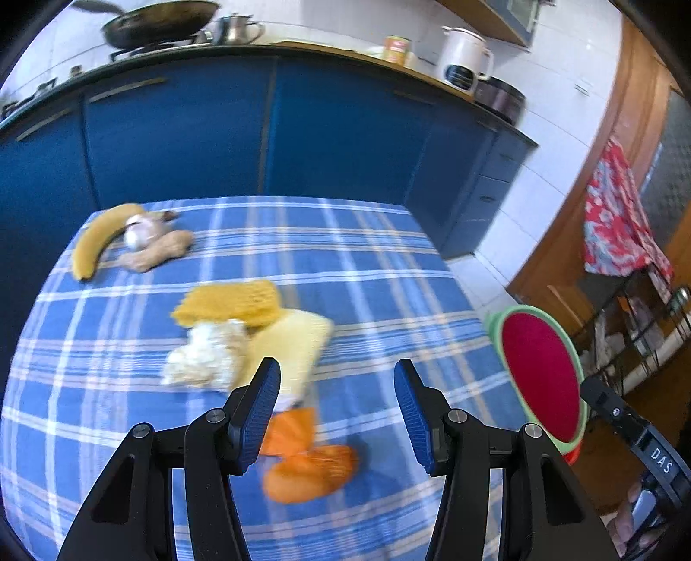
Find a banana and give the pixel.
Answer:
(97, 244)

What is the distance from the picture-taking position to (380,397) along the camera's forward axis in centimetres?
20.2

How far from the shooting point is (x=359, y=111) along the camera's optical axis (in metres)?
0.51

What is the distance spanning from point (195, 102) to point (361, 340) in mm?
494

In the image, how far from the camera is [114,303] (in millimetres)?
199

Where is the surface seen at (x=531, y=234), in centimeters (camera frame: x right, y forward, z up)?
(99.4, 109.2, 31.1)

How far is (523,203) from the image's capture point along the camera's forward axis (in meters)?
1.07

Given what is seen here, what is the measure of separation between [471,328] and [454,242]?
3.527ft

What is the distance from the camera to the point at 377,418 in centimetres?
18.9

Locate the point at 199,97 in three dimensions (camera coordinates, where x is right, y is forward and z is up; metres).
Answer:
(-0.255, 0.336, 0.359)

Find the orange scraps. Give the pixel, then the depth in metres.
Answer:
[309,466], 0.133 metres

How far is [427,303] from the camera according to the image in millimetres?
285

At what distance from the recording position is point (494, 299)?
4.003 feet

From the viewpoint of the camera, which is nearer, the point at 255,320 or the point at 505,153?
the point at 255,320

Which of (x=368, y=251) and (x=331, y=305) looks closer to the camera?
(x=331, y=305)

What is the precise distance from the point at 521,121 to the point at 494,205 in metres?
0.51

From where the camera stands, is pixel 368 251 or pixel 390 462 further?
pixel 368 251

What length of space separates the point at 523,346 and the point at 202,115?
73.0 centimetres

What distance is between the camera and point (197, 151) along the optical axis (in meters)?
0.41
